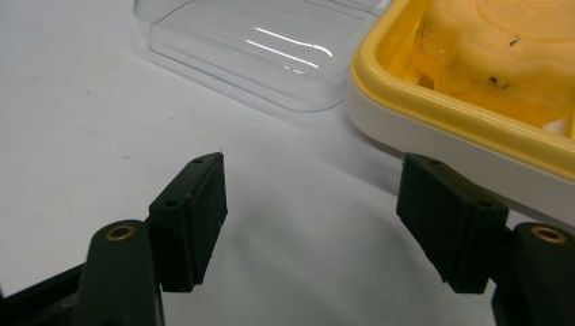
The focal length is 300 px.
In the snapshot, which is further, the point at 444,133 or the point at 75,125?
the point at 75,125

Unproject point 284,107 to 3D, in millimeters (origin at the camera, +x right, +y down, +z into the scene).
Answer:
(-1, -27, 144)

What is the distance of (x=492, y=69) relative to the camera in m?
0.095

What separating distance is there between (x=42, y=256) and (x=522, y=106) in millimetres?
182

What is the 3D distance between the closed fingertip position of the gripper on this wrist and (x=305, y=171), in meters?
0.013

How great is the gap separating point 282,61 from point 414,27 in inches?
2.67

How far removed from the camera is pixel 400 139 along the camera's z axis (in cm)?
11.2

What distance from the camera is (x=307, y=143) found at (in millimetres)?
133

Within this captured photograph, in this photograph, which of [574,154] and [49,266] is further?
[49,266]

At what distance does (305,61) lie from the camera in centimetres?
16.2

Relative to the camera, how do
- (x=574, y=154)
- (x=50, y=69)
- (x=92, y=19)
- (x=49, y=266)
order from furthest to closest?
(x=92, y=19) > (x=50, y=69) > (x=49, y=266) > (x=574, y=154)

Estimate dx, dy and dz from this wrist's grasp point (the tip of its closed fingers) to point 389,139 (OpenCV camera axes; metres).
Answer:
(0.032, -0.016, 0.003)

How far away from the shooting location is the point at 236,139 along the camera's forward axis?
0.135 meters

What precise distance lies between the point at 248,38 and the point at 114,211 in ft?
0.389

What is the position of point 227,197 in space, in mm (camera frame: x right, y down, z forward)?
(-24, 14, 120)

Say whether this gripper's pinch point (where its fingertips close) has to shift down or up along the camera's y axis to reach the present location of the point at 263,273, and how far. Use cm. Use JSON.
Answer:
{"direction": "down", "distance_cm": 3.2}

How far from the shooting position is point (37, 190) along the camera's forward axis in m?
0.125

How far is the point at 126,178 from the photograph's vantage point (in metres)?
0.126

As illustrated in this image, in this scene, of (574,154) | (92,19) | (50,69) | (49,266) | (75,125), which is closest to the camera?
(574,154)

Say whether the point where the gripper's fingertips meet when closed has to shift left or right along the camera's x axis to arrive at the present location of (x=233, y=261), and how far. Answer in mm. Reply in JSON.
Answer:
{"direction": "left", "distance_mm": 28}

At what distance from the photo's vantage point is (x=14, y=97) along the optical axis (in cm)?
15.5

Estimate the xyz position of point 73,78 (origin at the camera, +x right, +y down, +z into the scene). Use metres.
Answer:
(-0.118, -0.047, 0.162)

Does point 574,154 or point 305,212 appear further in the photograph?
point 305,212

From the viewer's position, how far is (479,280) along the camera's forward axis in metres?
0.069

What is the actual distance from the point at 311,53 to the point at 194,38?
0.071 m

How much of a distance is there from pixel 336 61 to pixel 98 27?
0.153 meters

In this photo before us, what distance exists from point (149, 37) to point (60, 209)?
113 mm
